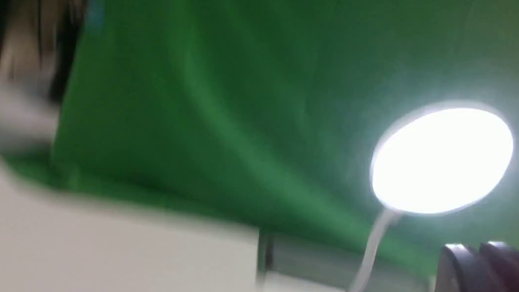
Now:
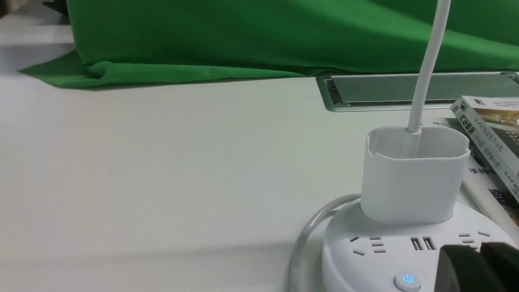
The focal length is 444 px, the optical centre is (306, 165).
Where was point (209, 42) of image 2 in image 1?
[175, 177]
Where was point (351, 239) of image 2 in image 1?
out of view
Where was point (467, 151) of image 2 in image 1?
out of view
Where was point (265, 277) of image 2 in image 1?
out of view
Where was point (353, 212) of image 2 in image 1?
out of view
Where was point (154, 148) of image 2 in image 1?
[88, 283]
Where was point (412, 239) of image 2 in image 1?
out of view
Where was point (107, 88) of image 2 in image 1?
[65, 193]
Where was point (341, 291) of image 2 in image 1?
out of view
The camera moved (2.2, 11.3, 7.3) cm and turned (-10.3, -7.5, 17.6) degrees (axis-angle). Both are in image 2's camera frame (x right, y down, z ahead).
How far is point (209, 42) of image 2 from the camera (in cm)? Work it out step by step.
Match in image 1: (175, 177)
Lens distortion: small
With the camera's turn undone = (175, 177) rotated by (10.3, 7.5, -17.6) degrees = (232, 128)
Disparity in y = 128 - 42 = 86 px
Pixels from centre = 128 - 165 = -37 px
Depth = (focal length * move down - pixels from centre * move ahead) / disparity = (444 * 11.3 - (-37) * 7.3) / 86 = (5017.2 - (-270.1)) / 86 = 5287.3 / 86 = 61.5 cm
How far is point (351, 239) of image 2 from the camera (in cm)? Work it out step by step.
Match in image 1: out of view, so can't triangulate
Depth by eye ≈ 30.8 cm
